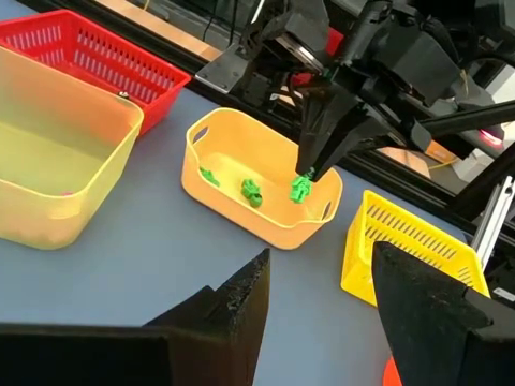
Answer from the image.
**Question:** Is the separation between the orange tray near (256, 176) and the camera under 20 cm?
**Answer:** No.

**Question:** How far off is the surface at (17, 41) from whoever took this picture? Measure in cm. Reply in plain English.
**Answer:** Approximately 34.3 cm.

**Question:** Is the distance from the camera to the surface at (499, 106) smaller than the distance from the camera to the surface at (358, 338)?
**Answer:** No.

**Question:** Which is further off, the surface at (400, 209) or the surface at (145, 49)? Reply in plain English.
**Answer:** The surface at (145, 49) sits farther back.

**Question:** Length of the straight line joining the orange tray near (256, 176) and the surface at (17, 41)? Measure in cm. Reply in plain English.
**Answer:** 26.4 cm or so.

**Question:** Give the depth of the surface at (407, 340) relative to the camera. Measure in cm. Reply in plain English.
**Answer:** It's 7.8 cm away.

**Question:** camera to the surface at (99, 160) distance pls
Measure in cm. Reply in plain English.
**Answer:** Looks like 33.1 cm.

